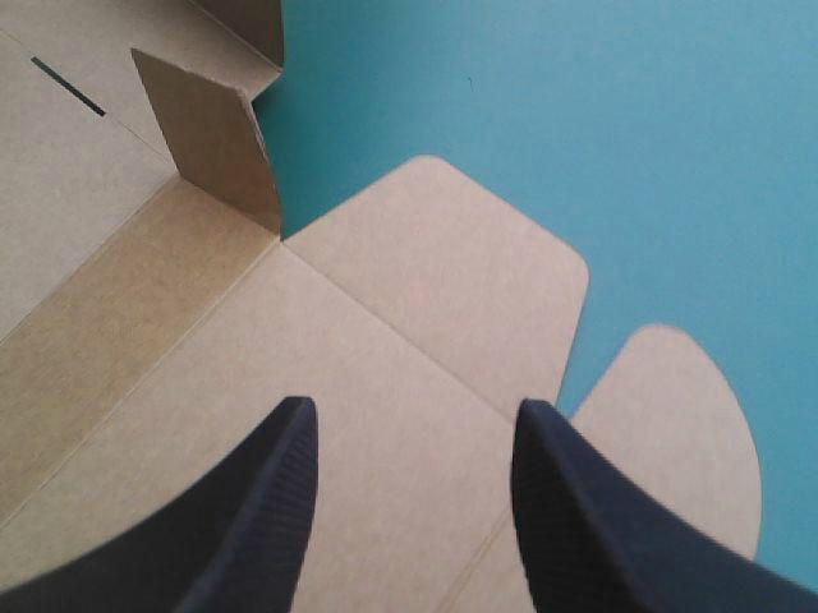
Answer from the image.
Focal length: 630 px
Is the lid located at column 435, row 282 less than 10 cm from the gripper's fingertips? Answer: No.
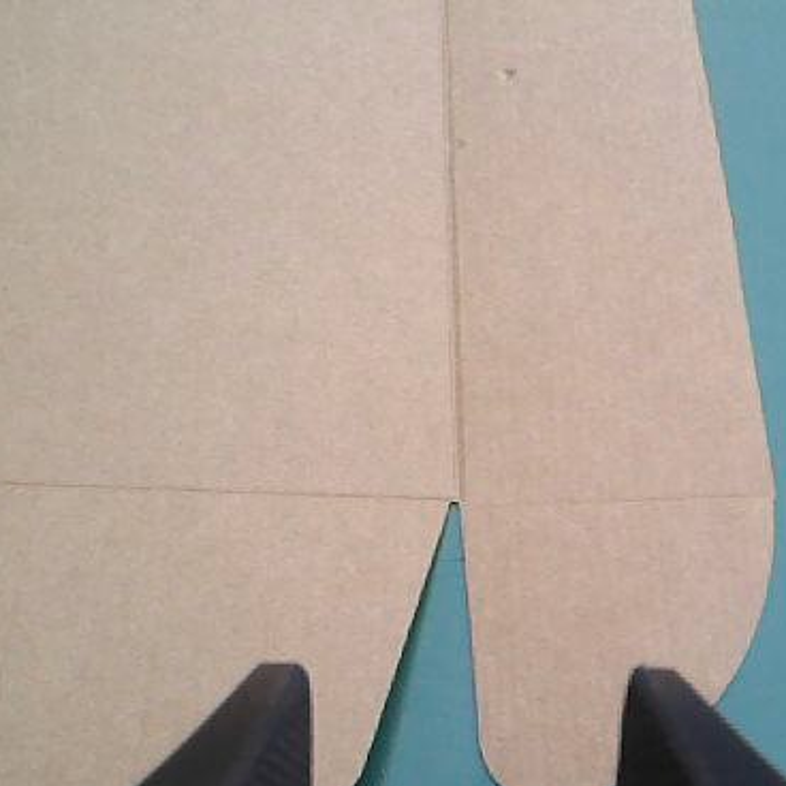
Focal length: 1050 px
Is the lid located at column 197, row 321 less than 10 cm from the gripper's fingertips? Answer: No.
